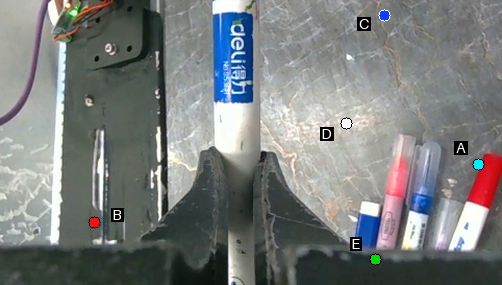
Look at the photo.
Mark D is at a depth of 309 mm.
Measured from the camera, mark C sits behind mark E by 272 mm.
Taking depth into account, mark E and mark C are 300 mm apart.
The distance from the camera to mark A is 268 mm.
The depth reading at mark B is 396 mm.
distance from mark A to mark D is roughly 85 mm
